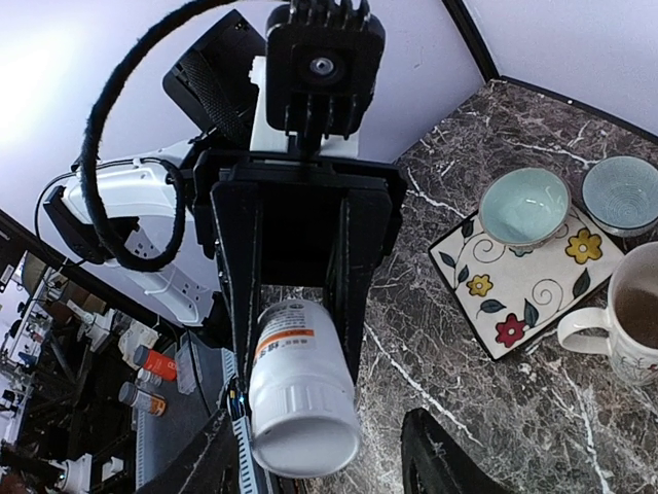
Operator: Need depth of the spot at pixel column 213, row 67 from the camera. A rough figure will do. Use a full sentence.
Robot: From the viewpoint of this photo, the spot at pixel column 213, row 67 is 18 centimeters away.
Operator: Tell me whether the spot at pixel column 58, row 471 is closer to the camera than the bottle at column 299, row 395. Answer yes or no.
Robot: No.
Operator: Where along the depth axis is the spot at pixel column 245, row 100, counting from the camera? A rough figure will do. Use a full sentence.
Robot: The spot at pixel column 245, row 100 lies at roughly 20 centimeters from the camera.
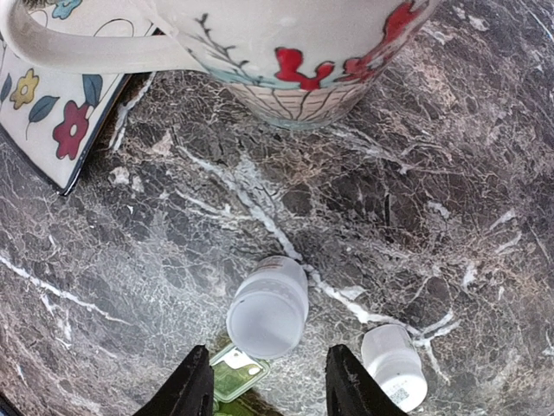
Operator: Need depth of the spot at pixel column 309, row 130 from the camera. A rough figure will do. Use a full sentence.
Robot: From the viewpoint of this photo, the spot at pixel column 309, row 130 is 15 centimeters away.
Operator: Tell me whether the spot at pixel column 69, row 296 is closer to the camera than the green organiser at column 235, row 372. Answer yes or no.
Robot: No.
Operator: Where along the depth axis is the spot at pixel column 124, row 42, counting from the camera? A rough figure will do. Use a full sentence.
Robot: The spot at pixel column 124, row 42 lies at roughly 9 centimeters from the camera.
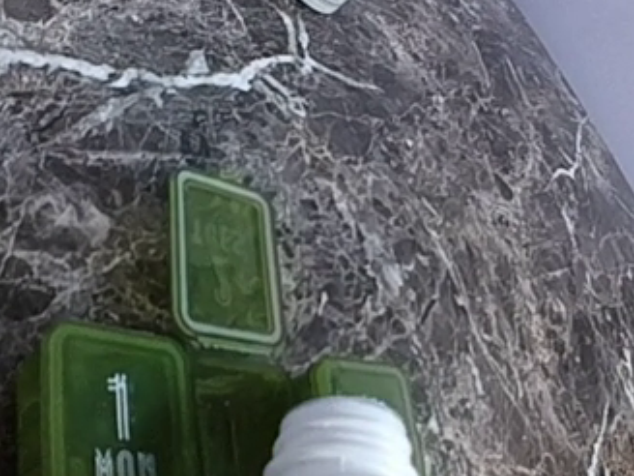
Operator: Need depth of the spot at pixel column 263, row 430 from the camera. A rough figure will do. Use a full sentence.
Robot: From the viewpoint of this photo, the spot at pixel column 263, row 430 is 14 centimeters away.
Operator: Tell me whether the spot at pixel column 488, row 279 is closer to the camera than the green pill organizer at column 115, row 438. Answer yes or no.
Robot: No.
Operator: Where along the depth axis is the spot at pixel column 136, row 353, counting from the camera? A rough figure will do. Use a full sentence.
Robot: The spot at pixel column 136, row 353 lies at roughly 11 centimeters from the camera.
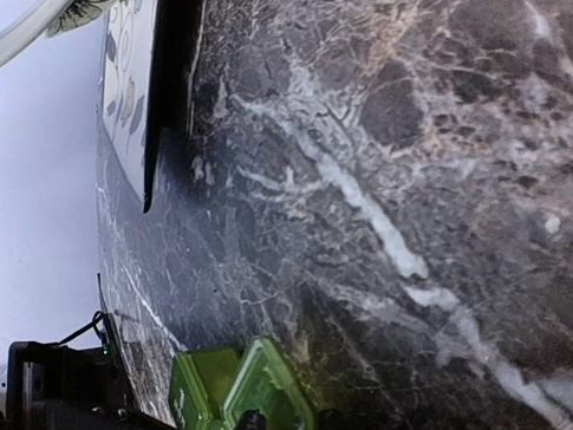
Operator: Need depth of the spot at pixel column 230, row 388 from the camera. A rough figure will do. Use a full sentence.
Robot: From the viewpoint of this photo, the spot at pixel column 230, row 388 is 11 centimeters away.
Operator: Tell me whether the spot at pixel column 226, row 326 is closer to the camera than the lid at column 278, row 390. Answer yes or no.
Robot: No.
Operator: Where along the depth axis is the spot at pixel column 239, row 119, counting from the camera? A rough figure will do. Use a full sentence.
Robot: The spot at pixel column 239, row 119 lies at roughly 13 centimeters from the camera.
